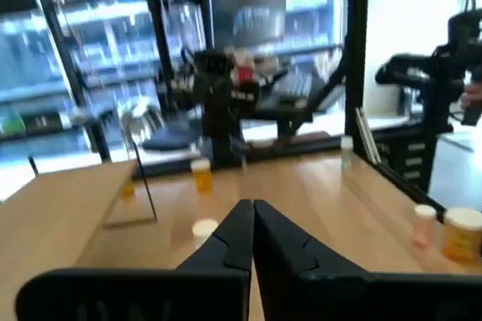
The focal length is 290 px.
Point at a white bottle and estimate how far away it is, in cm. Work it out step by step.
Position in the image: (345, 139)
Edges: (347, 135), (347, 168)
Span in pixels = 168 - 135 = 33 px
Physical span: about 8.0 cm
Distance = focal length * physical span / span in pixels = 290 * 8.0 / 33 = 70.3 cm
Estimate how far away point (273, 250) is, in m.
0.07
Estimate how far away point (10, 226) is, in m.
0.36
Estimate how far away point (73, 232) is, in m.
0.33
